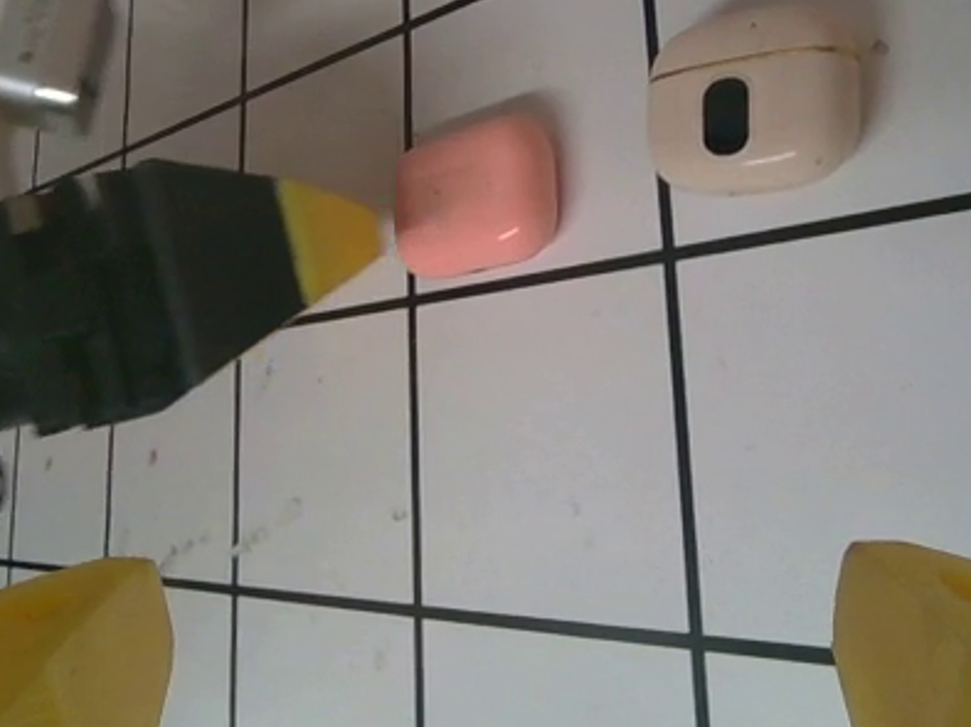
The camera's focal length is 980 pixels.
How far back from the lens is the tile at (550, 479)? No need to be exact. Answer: 28 cm
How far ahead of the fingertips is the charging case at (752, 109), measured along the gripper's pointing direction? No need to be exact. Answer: 15 cm
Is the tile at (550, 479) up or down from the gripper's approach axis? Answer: Down
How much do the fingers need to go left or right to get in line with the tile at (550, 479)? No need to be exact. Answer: 2 cm to the right
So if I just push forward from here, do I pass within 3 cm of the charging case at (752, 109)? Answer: No
